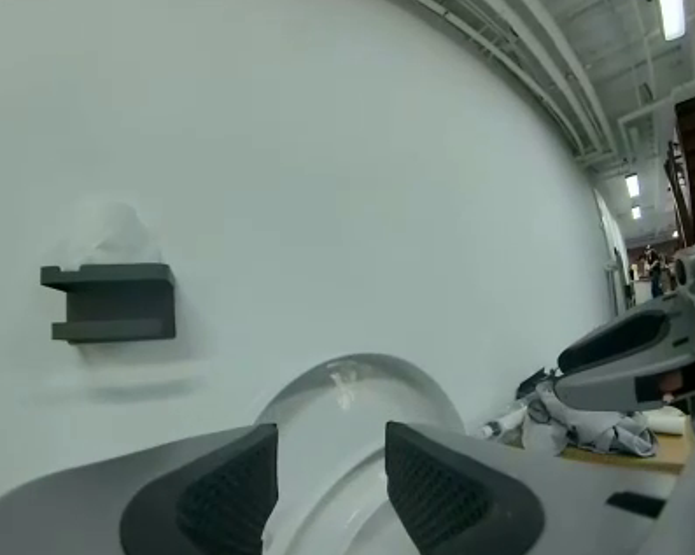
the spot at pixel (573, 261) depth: 58.9 in.
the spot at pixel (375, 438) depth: 11.6 in.
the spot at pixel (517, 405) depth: 27.4 in.
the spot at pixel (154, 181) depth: 14.9 in.
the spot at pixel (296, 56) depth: 23.3 in.
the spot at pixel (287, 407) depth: 9.8 in.
